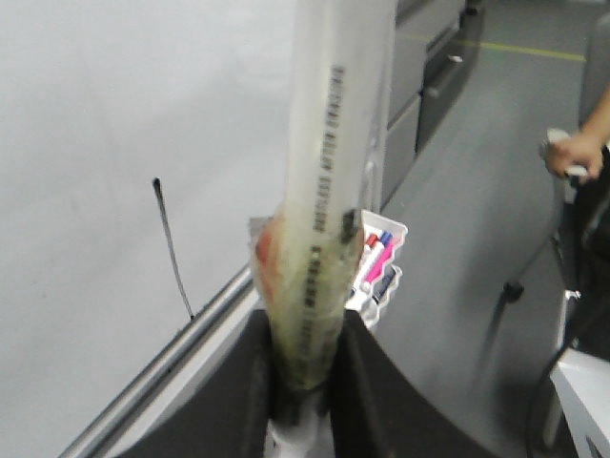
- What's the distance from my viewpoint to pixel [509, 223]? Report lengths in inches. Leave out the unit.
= 76.4
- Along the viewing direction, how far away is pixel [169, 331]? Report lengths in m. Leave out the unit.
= 0.395
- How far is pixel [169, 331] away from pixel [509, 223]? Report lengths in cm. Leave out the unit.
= 181.6
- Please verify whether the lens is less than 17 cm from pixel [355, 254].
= yes
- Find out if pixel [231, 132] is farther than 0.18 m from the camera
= yes
